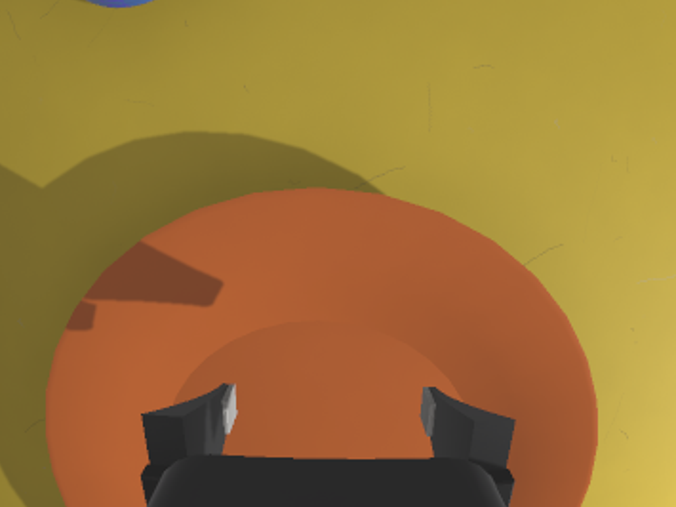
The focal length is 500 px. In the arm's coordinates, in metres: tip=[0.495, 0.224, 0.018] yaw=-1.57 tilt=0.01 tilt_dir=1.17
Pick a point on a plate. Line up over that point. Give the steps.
Plate: at (318, 351)
Where the gripper would land: (330, 355)
Error right in the image: about -0.005 m
Error up in the image: about 0.002 m
Image right, in the arm's axes = (cos(yaw), sin(yaw)) = (cos(-1.57), sin(-1.57)) = (0.001, -1.000)
Image up, in the arm's axes = (-sin(yaw), cos(yaw)) = (1.000, 0.001)
Move = error right * image right + error up * image up = -0.005 * (0.001, -1.000) + 0.002 * (1.000, 0.001) = (0.002, 0.005) m
Target = tip + move = (0.495, 0.224) + (0.002, 0.005) = (0.497, 0.229) m
Distance to move = sqrt(0.002^2 + 0.005^2) = 0.005 m
Lined up before the move (within 0.02 m)? 0.005 < 0.02, so yes
